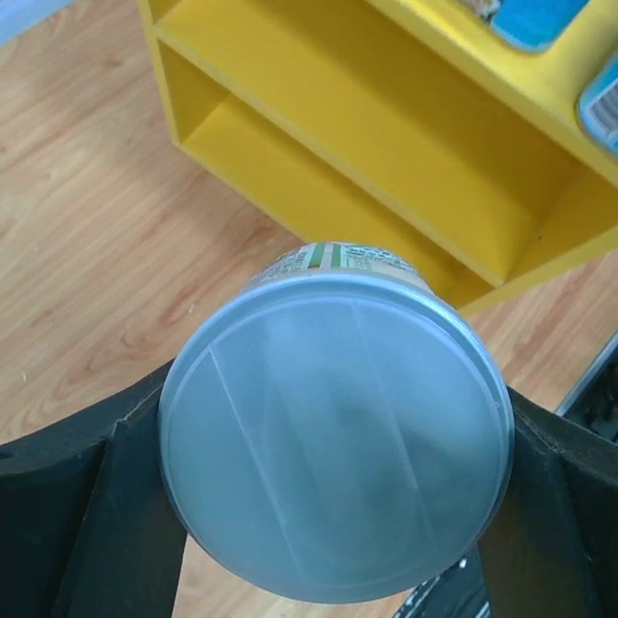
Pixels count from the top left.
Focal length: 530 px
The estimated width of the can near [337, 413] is 6.6 cm.
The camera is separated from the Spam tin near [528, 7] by 21.8 cm.
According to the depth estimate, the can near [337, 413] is 9.3 cm from the camera.
